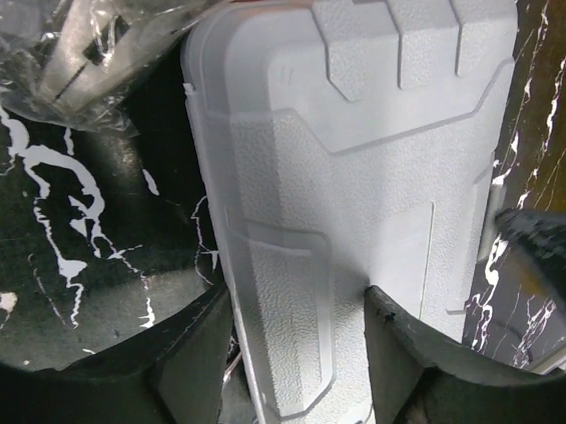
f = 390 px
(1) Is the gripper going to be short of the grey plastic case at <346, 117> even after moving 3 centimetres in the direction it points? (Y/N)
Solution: N
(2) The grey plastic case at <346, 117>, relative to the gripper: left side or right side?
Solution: Right
